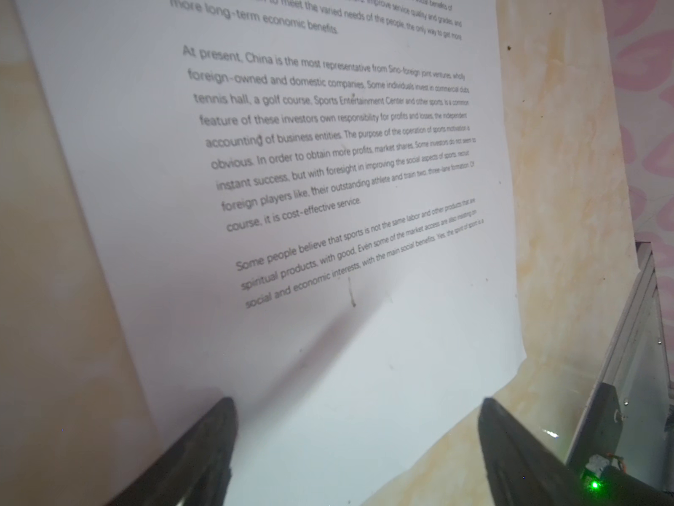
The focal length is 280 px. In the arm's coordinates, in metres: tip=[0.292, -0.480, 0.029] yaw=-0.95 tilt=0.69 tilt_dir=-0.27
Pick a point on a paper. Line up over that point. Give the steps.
Paper: at (284, 138)
Spot straight below the gripper: (320, 383)
Offset right in the image ≈ -0.014 m
Offset up in the image ≈ 0.089 m
Image right, in the arm's axes = (cos(yaw), sin(yaw)) = (cos(-0.95), sin(-0.95)) = (0.582, -0.813)
Image up, in the arm's axes = (-sin(yaw), cos(yaw)) = (0.813, 0.582)
Move = offset right × image right + offset up × image up = -0.014 × (0.582, -0.813) + 0.089 × (0.813, 0.582) = (0.064, 0.063) m
Target = tip + move = (0.292, -0.480) + (0.064, 0.063) = (0.356, -0.417) m
Distance to move = √(0.064² + 0.063²) = 0.090 m
Already lined up (within 0.02 m)? 0.090 ≥ 0.02, so no
